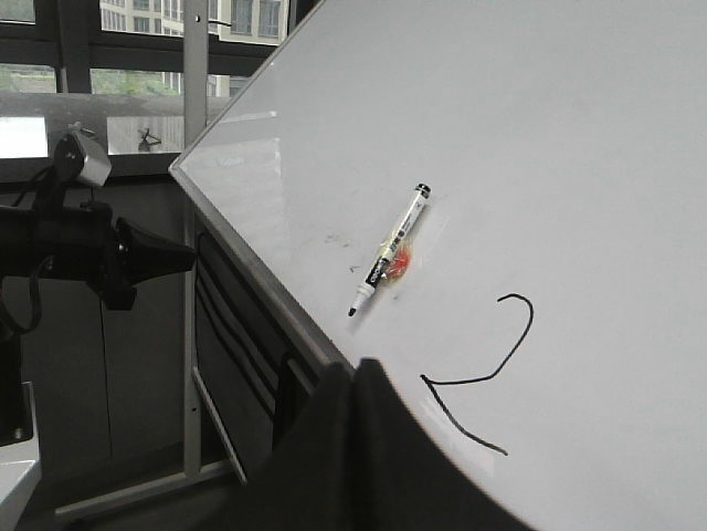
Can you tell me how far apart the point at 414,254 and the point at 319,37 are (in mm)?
512

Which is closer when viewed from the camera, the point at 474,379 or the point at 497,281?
the point at 474,379

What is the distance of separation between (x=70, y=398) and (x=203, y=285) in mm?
457

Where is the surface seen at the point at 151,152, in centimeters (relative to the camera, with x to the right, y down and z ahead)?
(-38.6, -19.0, 101.8)

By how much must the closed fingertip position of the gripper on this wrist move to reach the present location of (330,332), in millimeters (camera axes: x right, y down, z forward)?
(-25, 40, 376)

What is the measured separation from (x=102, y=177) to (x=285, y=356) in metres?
0.32

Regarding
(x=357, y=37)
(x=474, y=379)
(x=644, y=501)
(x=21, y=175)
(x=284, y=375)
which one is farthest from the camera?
(x=21, y=175)

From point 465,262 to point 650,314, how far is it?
14.4 cm

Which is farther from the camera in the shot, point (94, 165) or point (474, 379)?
point (94, 165)

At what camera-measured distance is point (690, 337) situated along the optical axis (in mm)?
312

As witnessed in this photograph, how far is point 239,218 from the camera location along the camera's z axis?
706mm

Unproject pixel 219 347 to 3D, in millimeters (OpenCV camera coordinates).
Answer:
(-240, 163, 939)

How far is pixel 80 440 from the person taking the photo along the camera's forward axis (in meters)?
1.22

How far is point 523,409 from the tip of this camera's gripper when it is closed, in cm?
26.3

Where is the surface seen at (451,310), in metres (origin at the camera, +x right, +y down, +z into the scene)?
(0.073, 0.044, 0.425)

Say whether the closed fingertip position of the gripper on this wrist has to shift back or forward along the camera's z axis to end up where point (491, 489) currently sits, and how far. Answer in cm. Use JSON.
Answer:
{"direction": "forward", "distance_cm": 21.7}

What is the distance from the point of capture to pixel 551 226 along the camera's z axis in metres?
0.41

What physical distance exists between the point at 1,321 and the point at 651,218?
0.50 m

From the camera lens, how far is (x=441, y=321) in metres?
0.42

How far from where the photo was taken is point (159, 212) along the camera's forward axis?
1.07 meters

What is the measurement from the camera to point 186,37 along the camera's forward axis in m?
0.87

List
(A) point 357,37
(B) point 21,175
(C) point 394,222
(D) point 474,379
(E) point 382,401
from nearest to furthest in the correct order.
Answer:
(E) point 382,401 < (D) point 474,379 < (C) point 394,222 < (A) point 357,37 < (B) point 21,175

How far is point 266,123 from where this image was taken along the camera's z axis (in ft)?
2.63

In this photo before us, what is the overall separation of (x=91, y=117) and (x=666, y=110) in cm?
115.1

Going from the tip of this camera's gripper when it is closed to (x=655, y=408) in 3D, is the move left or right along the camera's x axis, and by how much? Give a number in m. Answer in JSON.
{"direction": "right", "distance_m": 0.165}

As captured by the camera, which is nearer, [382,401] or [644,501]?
[382,401]

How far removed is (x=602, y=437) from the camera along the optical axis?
1.024ft
